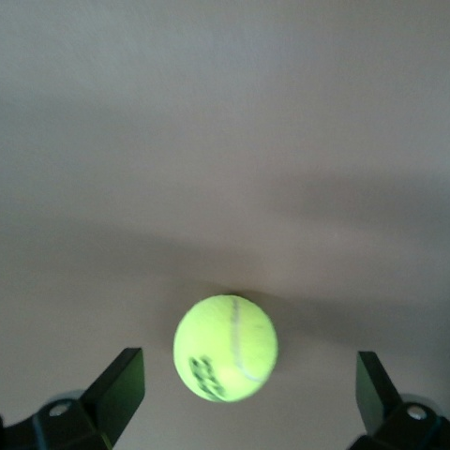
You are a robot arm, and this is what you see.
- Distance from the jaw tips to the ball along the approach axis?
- It's 4.7 centimetres.
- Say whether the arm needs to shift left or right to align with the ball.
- The answer is left.
